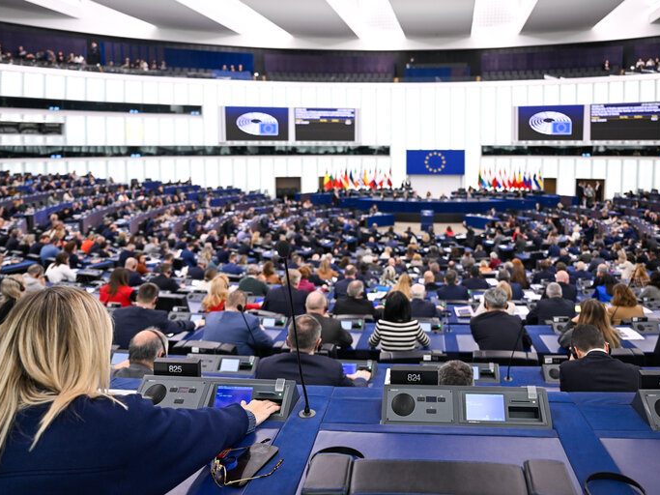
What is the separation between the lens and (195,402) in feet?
9.43

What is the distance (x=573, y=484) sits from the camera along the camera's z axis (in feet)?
7.08

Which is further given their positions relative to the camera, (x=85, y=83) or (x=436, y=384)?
(x=85, y=83)

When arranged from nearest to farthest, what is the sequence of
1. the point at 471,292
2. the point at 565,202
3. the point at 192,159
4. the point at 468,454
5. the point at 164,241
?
the point at 468,454 → the point at 471,292 → the point at 164,241 → the point at 565,202 → the point at 192,159

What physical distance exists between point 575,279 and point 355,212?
1535 centimetres

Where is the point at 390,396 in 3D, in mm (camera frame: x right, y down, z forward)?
(271, 665, 2872)

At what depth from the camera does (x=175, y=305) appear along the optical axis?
765 cm

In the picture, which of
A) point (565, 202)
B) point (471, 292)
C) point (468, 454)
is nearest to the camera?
point (468, 454)

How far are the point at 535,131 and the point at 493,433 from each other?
100 feet

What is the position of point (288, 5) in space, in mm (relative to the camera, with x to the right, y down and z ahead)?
(-1743, -10139, 26921)

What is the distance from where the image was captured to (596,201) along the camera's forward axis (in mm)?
31210

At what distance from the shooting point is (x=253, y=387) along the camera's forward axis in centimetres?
293

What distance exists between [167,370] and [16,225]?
13.9m

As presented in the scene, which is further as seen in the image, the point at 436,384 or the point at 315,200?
the point at 315,200

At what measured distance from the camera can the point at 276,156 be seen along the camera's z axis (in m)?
35.0

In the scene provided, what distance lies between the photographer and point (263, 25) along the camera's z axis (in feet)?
110

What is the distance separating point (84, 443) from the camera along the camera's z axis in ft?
5.55

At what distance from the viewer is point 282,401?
286cm

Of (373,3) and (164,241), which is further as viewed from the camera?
(373,3)

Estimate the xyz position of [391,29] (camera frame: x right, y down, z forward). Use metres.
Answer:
(3.27, -11.53, 34.14)

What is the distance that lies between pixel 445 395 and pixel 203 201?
24.0 meters

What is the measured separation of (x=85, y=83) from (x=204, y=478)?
30.7 meters

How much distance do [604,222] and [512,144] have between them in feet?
43.0
